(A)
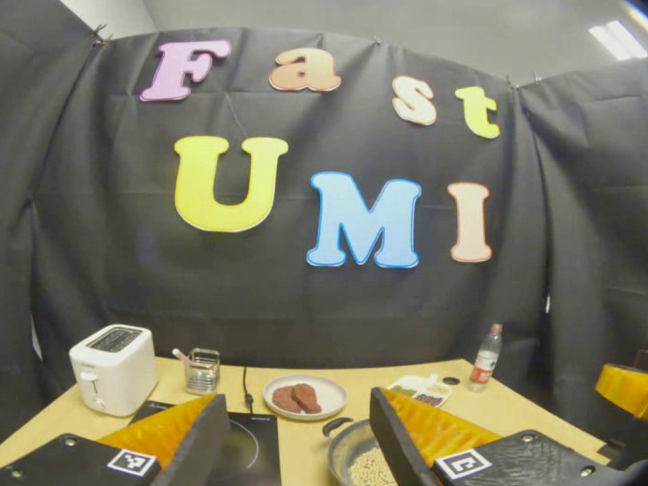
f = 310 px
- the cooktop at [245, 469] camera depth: 35 centimeters.
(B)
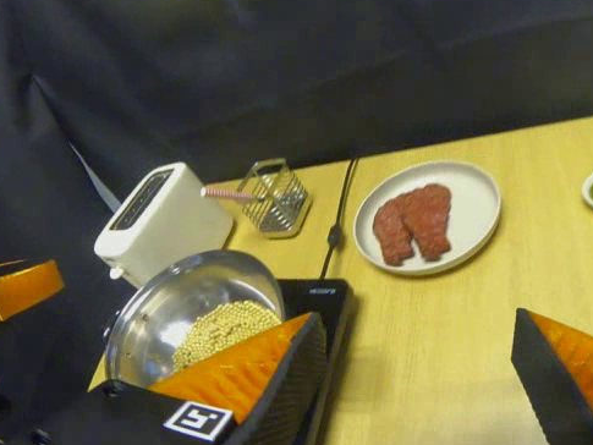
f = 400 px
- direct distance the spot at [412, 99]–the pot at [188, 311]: 49 centimeters.
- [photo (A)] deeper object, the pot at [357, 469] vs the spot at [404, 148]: The spot at [404, 148].
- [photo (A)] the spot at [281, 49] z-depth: 93 centimeters.
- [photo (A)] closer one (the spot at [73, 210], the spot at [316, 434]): The spot at [316, 434].
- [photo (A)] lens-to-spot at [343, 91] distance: 98 centimeters.
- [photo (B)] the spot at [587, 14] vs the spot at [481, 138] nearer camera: The spot at [587, 14].
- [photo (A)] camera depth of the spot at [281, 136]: 93 centimeters.
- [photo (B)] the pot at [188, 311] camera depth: 47 centimeters.
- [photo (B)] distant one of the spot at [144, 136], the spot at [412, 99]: The spot at [144, 136].
